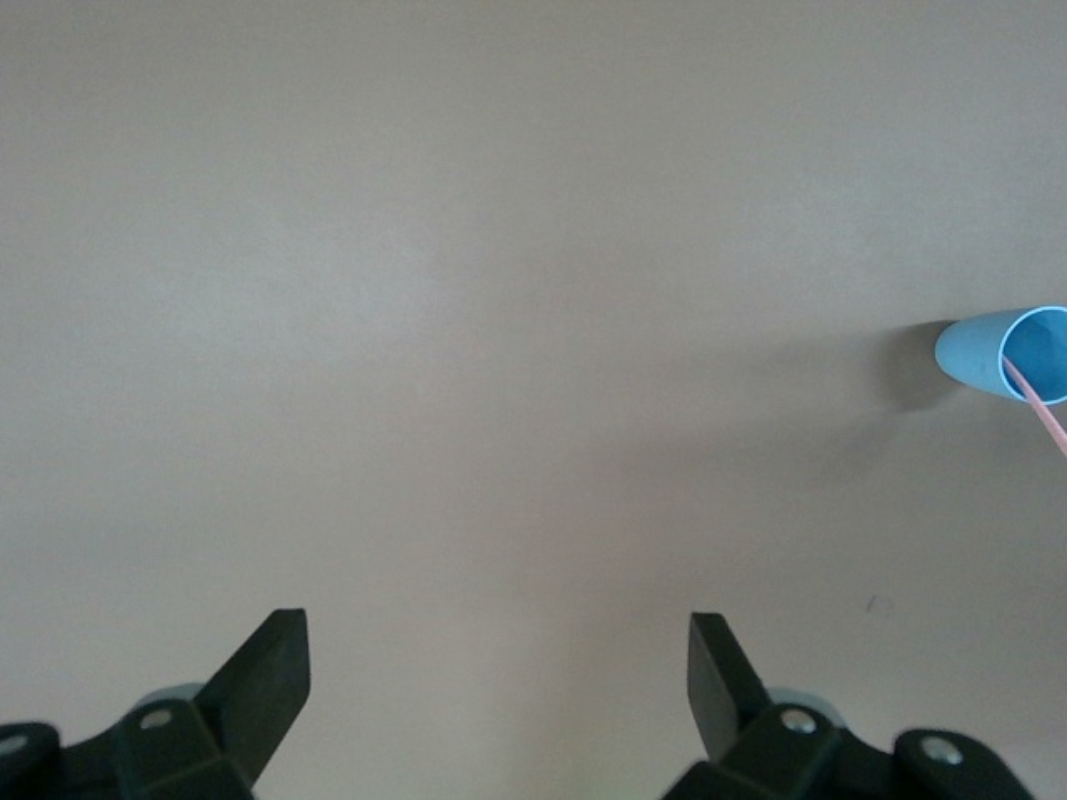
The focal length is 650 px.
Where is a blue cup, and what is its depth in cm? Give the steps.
Pixel: (972, 349)
Edges: (1001, 312), (1001, 395)
Size in the image = 395 - 312 = 83 px
Real size ≈ 6.8 cm
Depth = focal length * real size / size in the image = 650 * 6.8 / 83 = 53.3 cm
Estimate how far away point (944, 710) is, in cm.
65.3
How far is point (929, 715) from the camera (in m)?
0.65
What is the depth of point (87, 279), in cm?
59.3
